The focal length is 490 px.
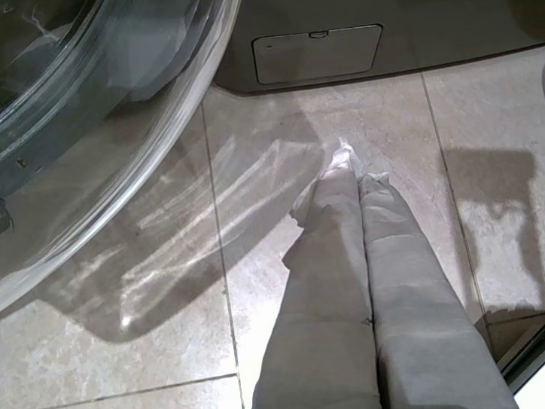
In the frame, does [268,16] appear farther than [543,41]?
No

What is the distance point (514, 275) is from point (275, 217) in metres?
0.34

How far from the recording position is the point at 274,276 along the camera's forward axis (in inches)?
26.28

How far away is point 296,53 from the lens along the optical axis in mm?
632

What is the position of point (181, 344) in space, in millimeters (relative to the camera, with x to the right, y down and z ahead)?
(-118, 184, 649)

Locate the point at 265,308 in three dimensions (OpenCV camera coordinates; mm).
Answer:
(-9, 139, 656)

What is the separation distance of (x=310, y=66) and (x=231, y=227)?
0.25 m

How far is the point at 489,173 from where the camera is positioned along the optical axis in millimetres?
691

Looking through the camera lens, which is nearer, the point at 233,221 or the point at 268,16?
the point at 268,16

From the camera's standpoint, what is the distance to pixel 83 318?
2.177 ft

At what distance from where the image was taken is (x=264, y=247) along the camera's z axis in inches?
26.70

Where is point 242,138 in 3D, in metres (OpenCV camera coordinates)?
(-0.043, -0.095, 0.721)

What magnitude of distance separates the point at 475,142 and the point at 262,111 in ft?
1.05

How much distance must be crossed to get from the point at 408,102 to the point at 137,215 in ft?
1.41

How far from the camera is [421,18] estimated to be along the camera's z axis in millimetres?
596

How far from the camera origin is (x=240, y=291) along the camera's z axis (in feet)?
2.18

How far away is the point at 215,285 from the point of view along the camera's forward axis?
667 millimetres

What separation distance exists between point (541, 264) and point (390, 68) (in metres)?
0.35

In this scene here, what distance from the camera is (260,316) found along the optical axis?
0.65 m

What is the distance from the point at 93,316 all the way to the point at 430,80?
591mm

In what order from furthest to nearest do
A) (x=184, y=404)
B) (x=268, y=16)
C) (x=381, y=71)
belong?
(x=381, y=71) > (x=184, y=404) > (x=268, y=16)

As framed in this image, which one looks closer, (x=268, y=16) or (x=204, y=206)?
(x=268, y=16)

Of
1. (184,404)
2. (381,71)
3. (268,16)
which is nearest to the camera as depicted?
(268,16)
